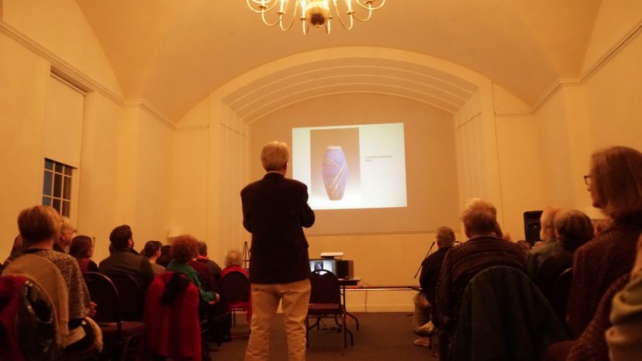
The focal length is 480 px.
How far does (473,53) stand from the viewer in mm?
7664

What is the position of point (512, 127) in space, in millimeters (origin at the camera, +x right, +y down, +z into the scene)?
(3173, -881, 7969)

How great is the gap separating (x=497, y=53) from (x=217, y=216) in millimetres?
5205

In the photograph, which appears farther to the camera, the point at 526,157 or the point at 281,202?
the point at 526,157

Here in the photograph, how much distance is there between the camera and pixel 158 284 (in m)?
3.04

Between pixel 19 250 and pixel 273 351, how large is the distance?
2.51 metres

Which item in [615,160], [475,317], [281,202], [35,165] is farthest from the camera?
[35,165]

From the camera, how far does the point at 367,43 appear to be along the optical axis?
8.45 m

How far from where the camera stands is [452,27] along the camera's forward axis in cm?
729

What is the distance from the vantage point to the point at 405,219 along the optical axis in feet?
29.7

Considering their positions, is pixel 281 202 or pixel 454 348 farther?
pixel 281 202

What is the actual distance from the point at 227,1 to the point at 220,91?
2.18m

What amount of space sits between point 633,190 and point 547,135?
6381 mm

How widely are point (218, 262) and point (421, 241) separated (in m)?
3.70

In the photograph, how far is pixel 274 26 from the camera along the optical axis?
24.9 feet

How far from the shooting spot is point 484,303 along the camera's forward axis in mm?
1930

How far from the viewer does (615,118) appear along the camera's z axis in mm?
5574

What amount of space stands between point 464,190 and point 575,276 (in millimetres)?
7454

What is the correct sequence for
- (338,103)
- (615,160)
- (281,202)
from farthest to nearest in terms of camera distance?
(338,103) > (281,202) > (615,160)

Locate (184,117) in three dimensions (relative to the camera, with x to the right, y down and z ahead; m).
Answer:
(-2.44, -1.13, 8.59)

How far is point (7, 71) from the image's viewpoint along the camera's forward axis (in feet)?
15.2

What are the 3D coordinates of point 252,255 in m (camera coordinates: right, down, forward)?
(-0.38, 0.41, 2.64)

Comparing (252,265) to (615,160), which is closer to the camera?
(615,160)
